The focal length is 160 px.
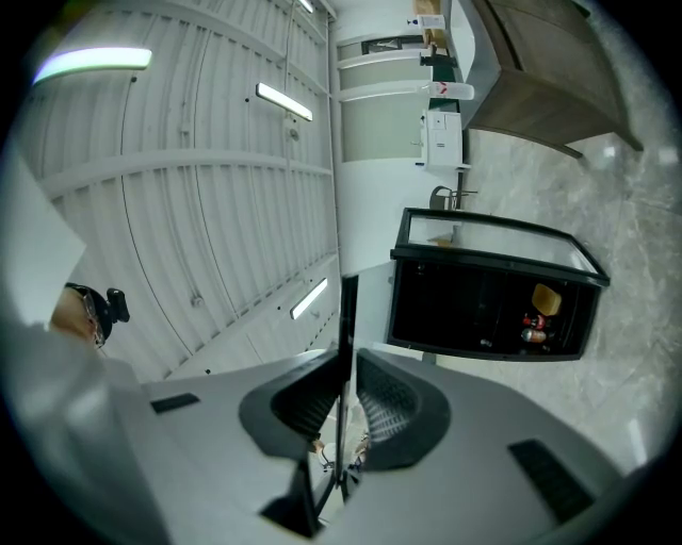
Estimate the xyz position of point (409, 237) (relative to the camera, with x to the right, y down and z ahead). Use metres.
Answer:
(0.245, -0.134, 0.601)

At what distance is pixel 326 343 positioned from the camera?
373.5 cm

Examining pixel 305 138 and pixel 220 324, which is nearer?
pixel 220 324

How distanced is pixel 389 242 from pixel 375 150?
1.94m

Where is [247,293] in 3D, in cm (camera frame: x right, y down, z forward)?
(-130.1, 28.0, 190.8)

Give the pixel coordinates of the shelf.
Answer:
(383, 126)

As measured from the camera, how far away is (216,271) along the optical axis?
1.48 m

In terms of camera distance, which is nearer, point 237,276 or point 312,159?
point 237,276

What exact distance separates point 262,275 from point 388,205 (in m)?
2.66

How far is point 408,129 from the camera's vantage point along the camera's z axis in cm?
237.7

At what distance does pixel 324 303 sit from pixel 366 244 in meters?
1.80

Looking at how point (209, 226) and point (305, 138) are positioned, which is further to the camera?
point (305, 138)

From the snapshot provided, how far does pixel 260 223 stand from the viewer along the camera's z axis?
6.472ft

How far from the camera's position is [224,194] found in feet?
4.65

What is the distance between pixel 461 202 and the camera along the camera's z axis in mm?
2357

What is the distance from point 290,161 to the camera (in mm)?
2001

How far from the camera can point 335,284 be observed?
4.31 m

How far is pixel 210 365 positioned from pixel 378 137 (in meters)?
4.59
